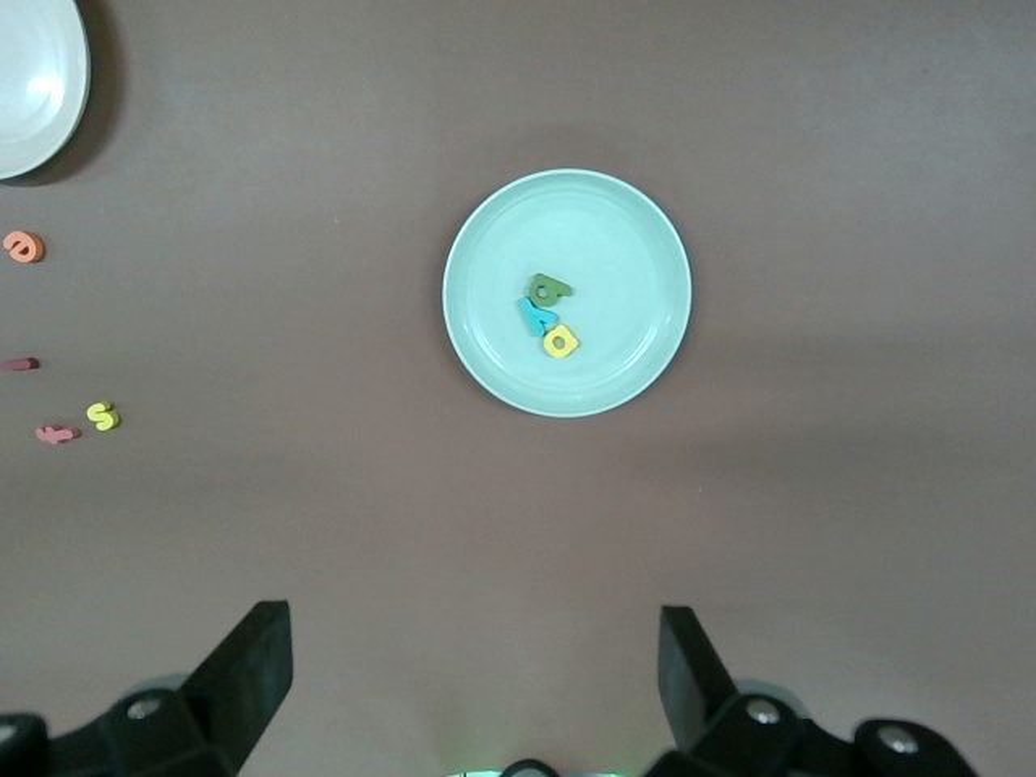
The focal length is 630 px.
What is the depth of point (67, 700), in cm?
65.6
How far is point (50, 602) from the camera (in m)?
0.625
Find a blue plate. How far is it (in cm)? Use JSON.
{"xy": [580, 227], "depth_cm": 50.5}
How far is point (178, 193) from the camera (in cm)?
51.3
